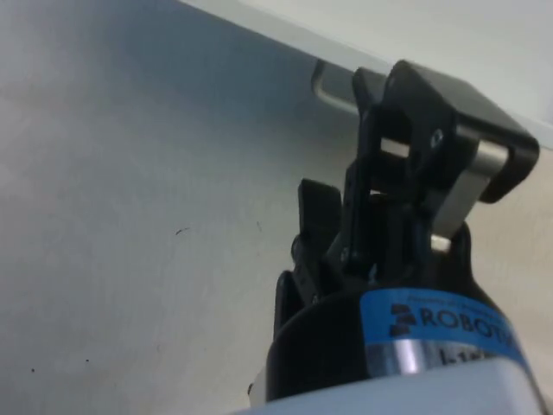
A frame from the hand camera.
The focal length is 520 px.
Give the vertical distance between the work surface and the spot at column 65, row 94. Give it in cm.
about 0.0cm

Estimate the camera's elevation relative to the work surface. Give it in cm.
about 53.4cm

